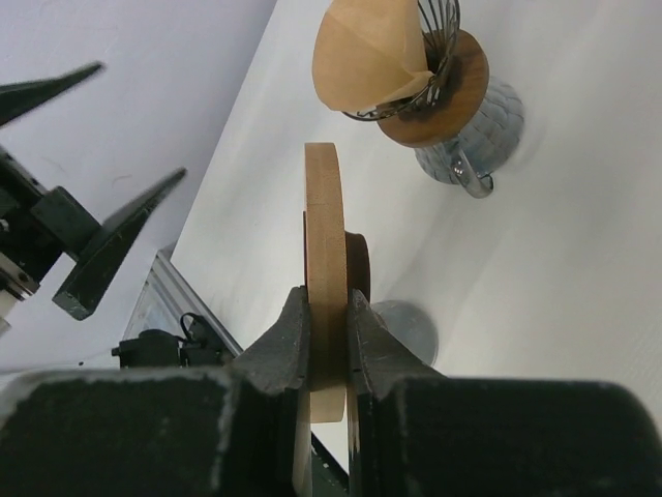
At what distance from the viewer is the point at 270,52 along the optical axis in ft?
2.222

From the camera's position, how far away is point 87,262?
0.247 meters

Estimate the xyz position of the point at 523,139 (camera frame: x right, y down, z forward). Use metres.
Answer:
(0.178, -0.106, 0.380)

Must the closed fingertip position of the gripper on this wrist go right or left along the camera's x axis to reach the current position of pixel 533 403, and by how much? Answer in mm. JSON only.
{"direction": "right", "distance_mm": 17}

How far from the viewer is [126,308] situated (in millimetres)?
831

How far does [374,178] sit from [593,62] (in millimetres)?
238

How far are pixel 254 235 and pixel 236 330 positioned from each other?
14.7 cm

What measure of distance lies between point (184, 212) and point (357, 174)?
0.441 meters

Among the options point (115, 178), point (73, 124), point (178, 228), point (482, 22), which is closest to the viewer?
point (482, 22)

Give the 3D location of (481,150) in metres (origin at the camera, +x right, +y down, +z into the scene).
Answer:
(0.125, -0.087, 0.346)

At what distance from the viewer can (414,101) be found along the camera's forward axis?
11.36 inches

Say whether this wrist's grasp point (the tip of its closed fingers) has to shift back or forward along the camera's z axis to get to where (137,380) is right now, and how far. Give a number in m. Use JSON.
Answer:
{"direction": "back", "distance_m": 0.115}

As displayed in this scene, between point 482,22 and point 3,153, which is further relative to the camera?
point 482,22

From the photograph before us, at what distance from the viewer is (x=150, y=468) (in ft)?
0.099

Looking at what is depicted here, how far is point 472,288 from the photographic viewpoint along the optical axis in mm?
387

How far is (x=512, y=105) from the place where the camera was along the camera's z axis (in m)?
0.365

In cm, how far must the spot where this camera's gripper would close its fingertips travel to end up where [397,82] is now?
17.2

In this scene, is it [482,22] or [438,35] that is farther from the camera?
[482,22]

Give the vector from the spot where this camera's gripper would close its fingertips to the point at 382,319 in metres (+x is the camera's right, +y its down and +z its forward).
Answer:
(0.051, 0.055, 0.282)

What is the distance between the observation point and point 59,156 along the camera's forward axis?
0.628 metres

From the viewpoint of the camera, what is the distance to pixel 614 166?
0.327m

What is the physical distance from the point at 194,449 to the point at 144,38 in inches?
29.29

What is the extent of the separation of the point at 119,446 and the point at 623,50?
443 mm

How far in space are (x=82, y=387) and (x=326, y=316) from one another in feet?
0.302

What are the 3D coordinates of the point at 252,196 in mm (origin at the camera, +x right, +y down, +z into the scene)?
(-131, -87, 640)

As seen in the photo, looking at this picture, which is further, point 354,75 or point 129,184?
point 129,184

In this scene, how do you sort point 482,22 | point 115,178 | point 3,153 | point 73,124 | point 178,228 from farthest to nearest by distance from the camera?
1. point 178,228
2. point 115,178
3. point 73,124
4. point 482,22
5. point 3,153
